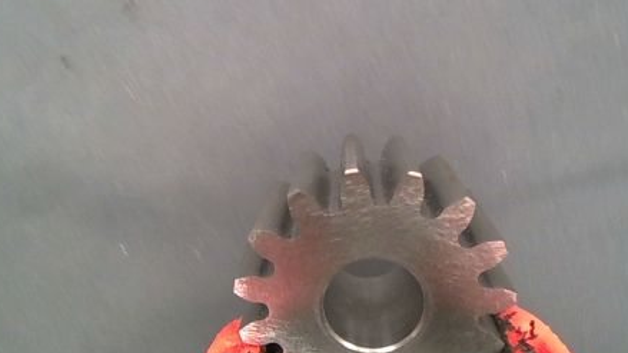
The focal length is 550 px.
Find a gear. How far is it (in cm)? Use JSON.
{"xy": [372, 293], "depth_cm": 8.9}
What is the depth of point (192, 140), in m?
0.155
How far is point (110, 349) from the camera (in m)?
0.168
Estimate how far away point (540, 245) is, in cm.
16.1
